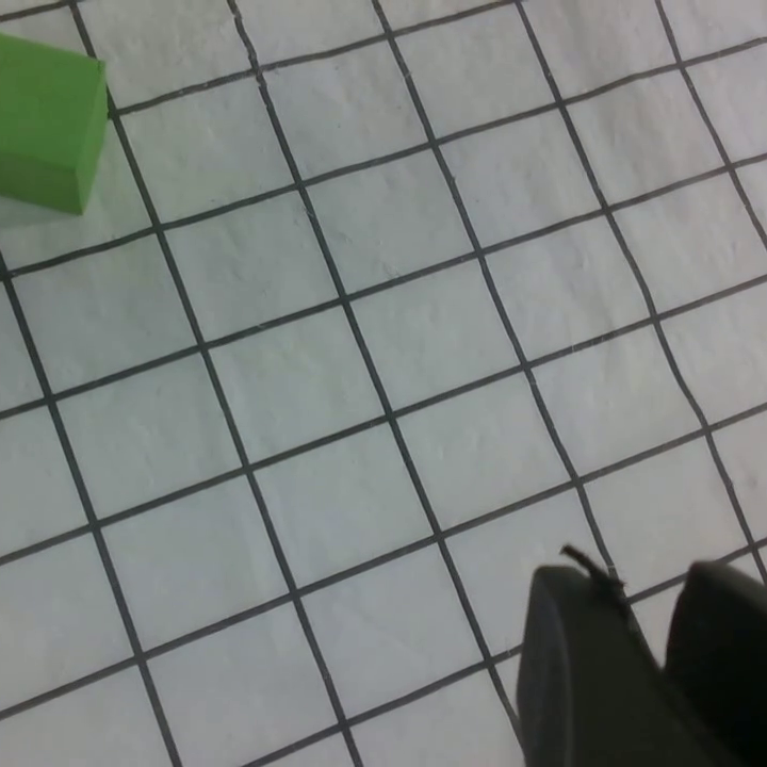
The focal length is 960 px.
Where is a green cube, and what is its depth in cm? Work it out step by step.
Position in the image: (31, 119)
Edge pixels: (11, 198), (50, 45)
Span in the image = sqrt((50 - 11)^2 + (198 - 45)^2) = 158 px
True span ≈ 4.6 cm
Distance from the camera = focal length * true span / span in the image = 960 * 4.6 / 158 = 27.9 cm
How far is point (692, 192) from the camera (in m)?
0.336
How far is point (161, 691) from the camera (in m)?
0.279
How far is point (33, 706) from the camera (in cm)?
27.3
